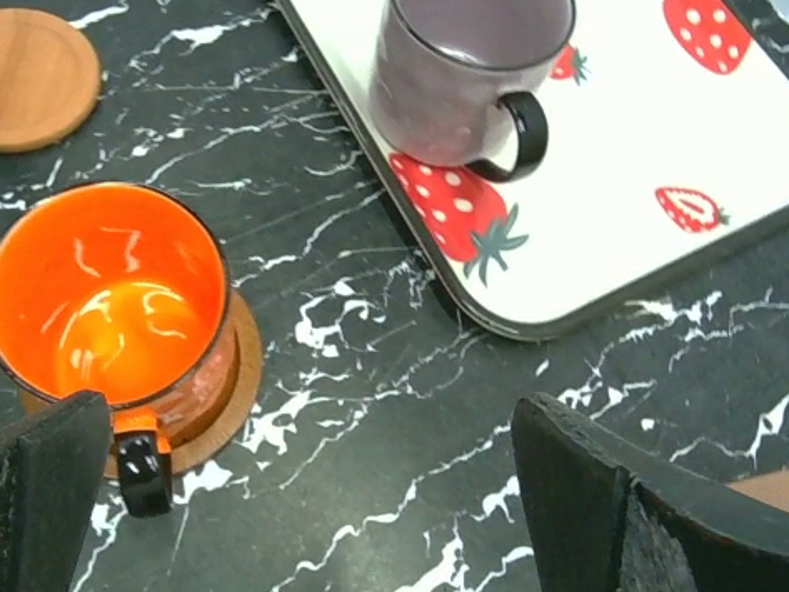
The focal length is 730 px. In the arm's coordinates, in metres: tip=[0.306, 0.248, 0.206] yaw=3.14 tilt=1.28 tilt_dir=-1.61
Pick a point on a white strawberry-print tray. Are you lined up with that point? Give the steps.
White strawberry-print tray: at (689, 140)
Spot straight below the gripper: (279, 529)
Error right in the image ~ 0.235 m
Error up in the image ~ 0.218 m
Image right, in the arm's axes = (cos(yaw), sin(yaw)) = (cos(3.14), sin(3.14)) = (-1.000, 0.002)
Image up, in the arm's axes = (-sin(yaw), cos(yaw)) = (-0.002, -1.000)
Move = error right * image right + error up * image up = 0.235 * (-1.000, 0.002) + 0.218 * (-0.002, -1.000) = (-0.235, -0.218) m
Target = tip + move = (0.306, 0.248) + (-0.235, -0.218) = (0.071, 0.030) m
Length of the move = sqrt((-0.235)**2 + (-0.218)**2) = 0.321 m
Lined up (within 0.02 m)? 0.321 >= 0.02, so no
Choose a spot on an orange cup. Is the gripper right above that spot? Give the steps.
Orange cup: at (105, 277)
Spot straight below the gripper: (279, 529)
Error right in the image ~ -0.079 m
Error up in the image ~ 0.102 m
Image right, in the arm's axes = (cos(yaw), sin(yaw)) = (cos(3.14), sin(3.14)) = (-1.000, 0.002)
Image up, in the arm's axes = (-sin(yaw), cos(yaw)) = (-0.002, -1.000)
Move = error right * image right + error up * image up = -0.079 * (-1.000, 0.002) + 0.102 * (-0.002, -1.000) = (0.079, -0.102) m
Target = tip + move = (0.306, 0.248) + (0.079, -0.102) = (0.385, 0.146) m
Length of the move = sqrt(0.079**2 + (-0.102)**2) = 0.129 m
Lined up (within 0.02 m)? 0.129 >= 0.02, so no
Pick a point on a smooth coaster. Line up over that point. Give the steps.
Smooth coaster: at (12, 77)
Spot straight below the gripper: (279, 529)
Error right in the image ~ -0.146 m
Error up in the image ~ 0.229 m
Image right, in the arm's axes = (cos(yaw), sin(yaw)) = (cos(3.14), sin(3.14)) = (-1.000, 0.002)
Image up, in the arm's axes = (-sin(yaw), cos(yaw)) = (-0.002, -1.000)
Move = error right * image right + error up * image up = -0.146 * (-1.000, 0.002) + 0.229 * (-0.002, -1.000) = (0.146, -0.229) m
Target = tip + move = (0.306, 0.248) + (0.146, -0.229) = (0.452, 0.019) m
Length of the move = sqrt(0.146**2 + (-0.229)**2) = 0.272 m
Lined up before moving (within 0.02 m)? 0.272 >= 0.02, so no
